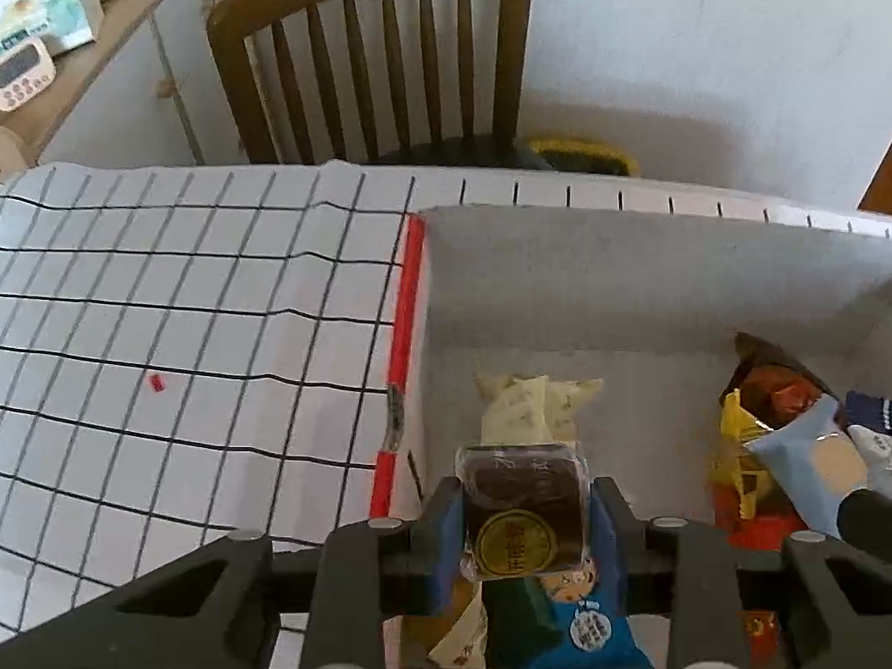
What does the yellow round label seen at (516, 544) measure across? (Unit: inches) Just the number.
0.7
